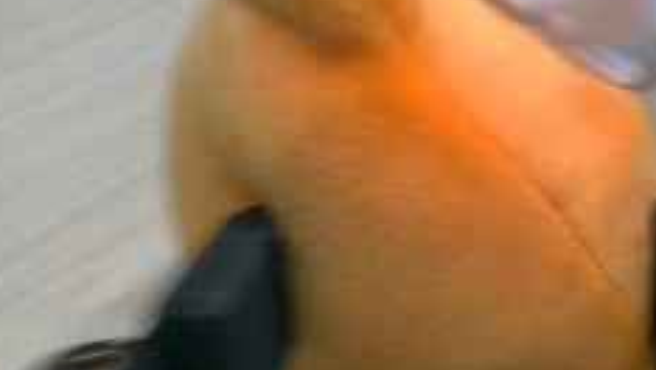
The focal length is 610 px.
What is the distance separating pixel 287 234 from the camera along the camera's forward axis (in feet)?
0.276

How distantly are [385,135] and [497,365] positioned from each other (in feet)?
0.116

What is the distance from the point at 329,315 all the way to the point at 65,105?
242 millimetres

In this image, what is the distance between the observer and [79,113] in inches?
11.16

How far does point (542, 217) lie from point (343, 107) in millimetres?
34

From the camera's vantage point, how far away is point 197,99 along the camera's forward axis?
0.304 feet

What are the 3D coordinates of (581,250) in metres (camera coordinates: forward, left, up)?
(0.083, -0.036, -0.009)

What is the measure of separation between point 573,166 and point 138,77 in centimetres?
25.2

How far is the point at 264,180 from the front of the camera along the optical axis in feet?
0.276

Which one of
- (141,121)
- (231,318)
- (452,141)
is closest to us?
(231,318)

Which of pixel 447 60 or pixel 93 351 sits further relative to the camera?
pixel 447 60

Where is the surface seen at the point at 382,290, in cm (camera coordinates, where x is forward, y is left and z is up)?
(7.9, -0.7, -1.4)

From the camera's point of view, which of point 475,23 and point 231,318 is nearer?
point 231,318

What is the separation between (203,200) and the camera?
0.096 m

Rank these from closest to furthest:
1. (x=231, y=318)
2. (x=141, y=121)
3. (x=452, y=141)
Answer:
(x=231, y=318)
(x=452, y=141)
(x=141, y=121)

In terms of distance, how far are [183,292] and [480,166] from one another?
0.046 m

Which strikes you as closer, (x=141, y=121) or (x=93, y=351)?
(x=93, y=351)

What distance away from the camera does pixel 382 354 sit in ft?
0.262

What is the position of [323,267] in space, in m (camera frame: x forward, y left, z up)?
(0.082, 0.000, -0.011)

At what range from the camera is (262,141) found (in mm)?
83

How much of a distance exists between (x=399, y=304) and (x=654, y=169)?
0.046m

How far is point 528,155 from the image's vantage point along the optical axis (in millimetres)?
90

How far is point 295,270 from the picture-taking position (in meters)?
0.084
